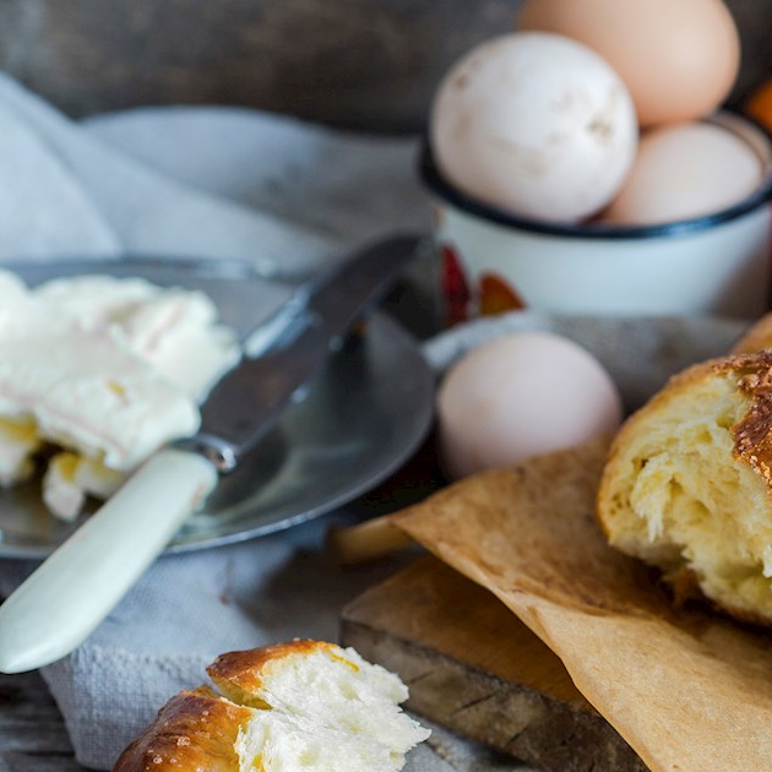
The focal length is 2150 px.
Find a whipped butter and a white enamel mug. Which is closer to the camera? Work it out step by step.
Whipped butter: pixel (70, 376), depth ≈ 48.7 cm
White enamel mug: pixel (609, 253), depth ≈ 55.5 cm
Compare the depths: 48.7 < 55.5
Closer: whipped butter
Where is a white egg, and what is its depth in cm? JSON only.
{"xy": [534, 126], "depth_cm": 53.6}
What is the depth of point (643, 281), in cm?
56.1
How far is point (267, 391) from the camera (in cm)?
50.9
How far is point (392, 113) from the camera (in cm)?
70.1
